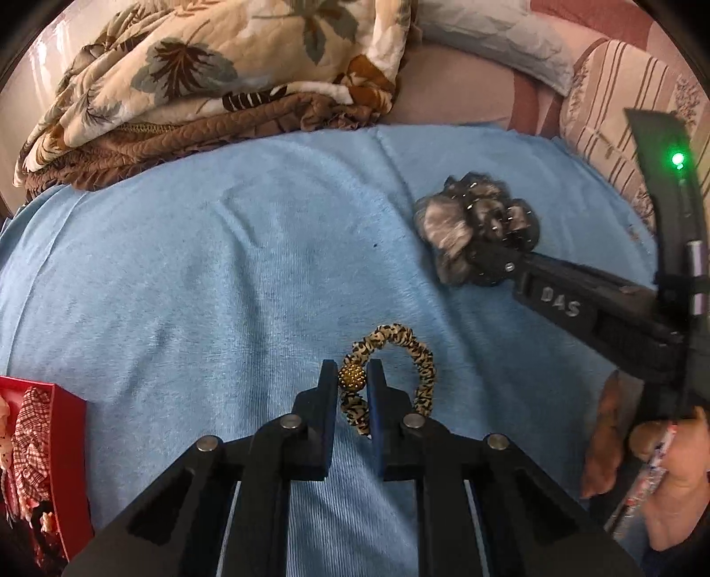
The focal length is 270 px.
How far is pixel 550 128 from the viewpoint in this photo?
395 millimetres

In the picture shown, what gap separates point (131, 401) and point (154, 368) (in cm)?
3.0

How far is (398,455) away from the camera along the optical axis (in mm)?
67

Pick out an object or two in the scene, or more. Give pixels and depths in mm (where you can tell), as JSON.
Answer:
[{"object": "floral quilt", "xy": [200, 84]}, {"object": "blue cloth", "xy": [222, 274], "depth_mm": 180}, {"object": "red box", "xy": [66, 448]}, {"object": "leopard-print hair tie", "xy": [400, 373]}]

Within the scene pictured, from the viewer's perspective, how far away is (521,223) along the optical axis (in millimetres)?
148

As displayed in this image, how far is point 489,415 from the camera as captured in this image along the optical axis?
13.4cm

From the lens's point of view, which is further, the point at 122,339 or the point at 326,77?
the point at 326,77

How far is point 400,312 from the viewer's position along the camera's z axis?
0.170 m

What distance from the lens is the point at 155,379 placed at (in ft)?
0.443

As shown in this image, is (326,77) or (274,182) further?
(326,77)

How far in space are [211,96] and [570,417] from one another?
0.488 m

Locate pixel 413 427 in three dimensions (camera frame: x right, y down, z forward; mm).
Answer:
(18, 39, 74)

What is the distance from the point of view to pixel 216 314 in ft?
0.537

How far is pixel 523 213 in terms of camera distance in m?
0.148

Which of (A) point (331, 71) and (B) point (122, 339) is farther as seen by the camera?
(A) point (331, 71)

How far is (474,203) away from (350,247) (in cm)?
9.4

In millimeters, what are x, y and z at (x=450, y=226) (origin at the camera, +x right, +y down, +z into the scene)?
(63, -46, 164)

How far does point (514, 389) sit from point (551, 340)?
0.184ft
